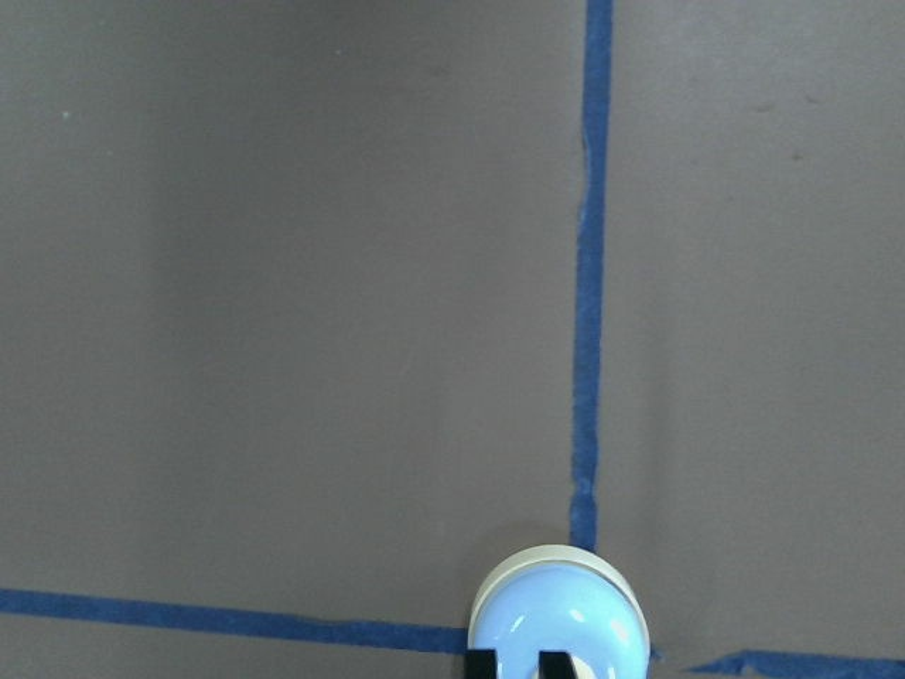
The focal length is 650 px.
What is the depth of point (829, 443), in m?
0.240
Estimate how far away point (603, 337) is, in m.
0.248
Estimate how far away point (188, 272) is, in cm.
26.3
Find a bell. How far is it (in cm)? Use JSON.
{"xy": [556, 625], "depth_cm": 21.0}
